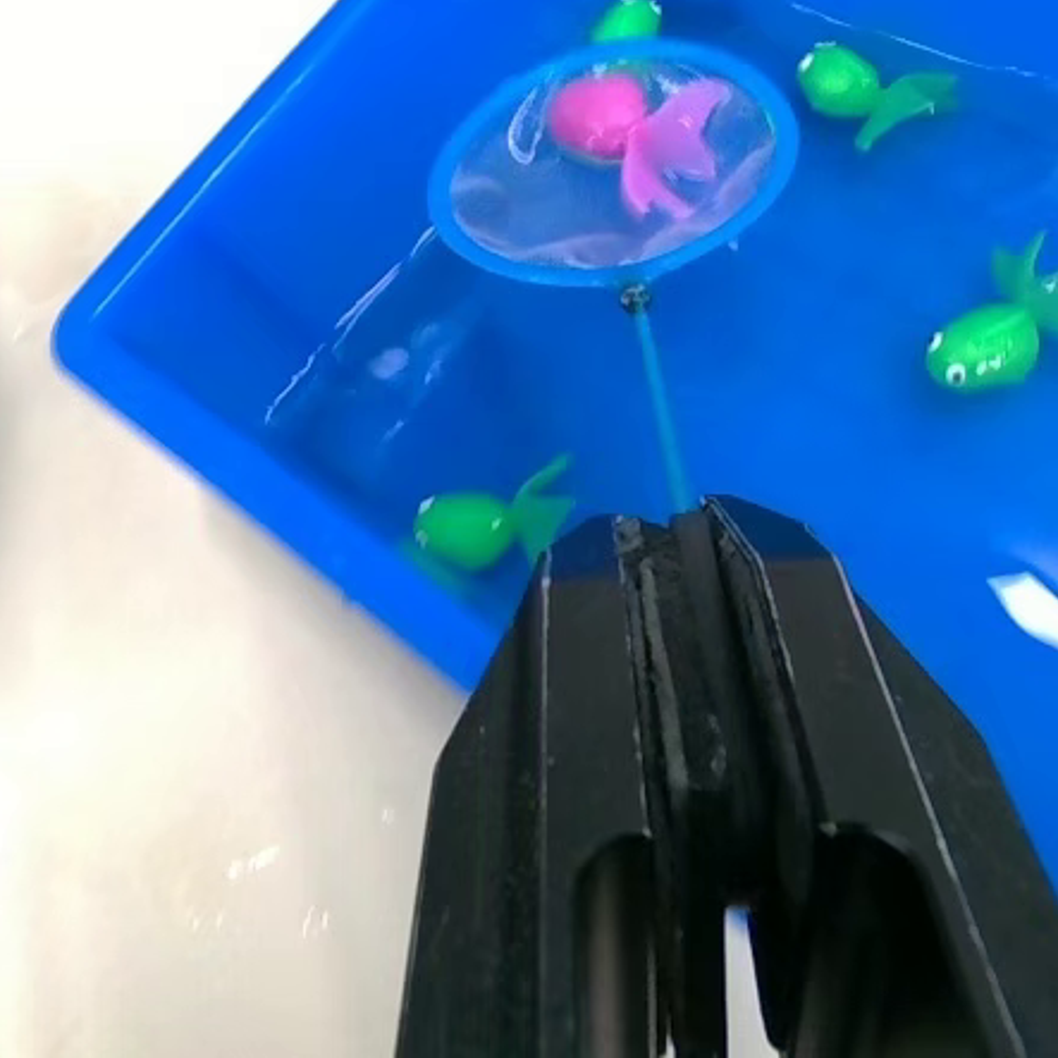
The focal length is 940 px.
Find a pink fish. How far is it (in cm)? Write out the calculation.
Location: (600, 120)
Opposite edges: (558, 139), (710, 150)
Span in the image = √((710 − 558)² + (150 − 139)²) = 152 px
Real span ≈ 3.1 cm
Distance from the camera = focal length × real span ÷ span in the image = 940 × 3.1 ÷ 152 = 19.2 cm
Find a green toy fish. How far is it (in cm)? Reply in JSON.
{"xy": [839, 84], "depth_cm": 22.9}
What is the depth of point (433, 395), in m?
0.235
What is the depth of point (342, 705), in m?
0.217
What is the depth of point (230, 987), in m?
0.201
